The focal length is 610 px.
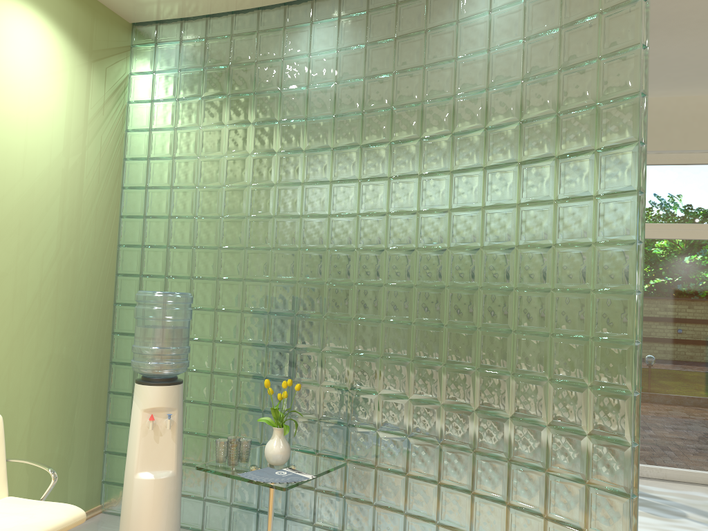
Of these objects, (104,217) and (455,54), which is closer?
(455,54)

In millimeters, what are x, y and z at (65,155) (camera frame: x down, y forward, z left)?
(-663, 3712, 1748)

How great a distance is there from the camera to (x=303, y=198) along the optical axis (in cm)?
371

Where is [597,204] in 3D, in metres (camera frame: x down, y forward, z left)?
(-0.26, 2.58, -1.03)

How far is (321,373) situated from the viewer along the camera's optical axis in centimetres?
357

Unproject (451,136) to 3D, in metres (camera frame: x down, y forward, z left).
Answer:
(-0.67, 3.20, -0.51)

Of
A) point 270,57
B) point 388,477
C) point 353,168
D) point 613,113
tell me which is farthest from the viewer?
point 270,57

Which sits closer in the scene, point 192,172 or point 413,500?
point 413,500

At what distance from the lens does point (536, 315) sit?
9.16 feet

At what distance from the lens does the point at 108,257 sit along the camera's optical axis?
413 cm

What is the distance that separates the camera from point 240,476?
3.03 m

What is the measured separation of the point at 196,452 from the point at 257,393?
1.95 feet

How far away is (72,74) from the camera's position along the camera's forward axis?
3.75 meters

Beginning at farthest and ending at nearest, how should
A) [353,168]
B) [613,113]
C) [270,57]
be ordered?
[270,57] > [353,168] > [613,113]

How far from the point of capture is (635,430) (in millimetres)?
2421

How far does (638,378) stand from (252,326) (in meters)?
2.25

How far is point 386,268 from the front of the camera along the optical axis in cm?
339

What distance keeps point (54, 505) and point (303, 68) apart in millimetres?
2726

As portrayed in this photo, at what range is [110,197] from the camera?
412 centimetres

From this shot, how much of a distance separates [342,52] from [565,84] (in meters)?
1.43

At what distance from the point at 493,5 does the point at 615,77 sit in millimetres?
831

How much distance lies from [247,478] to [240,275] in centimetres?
132

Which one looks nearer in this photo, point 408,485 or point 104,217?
point 408,485
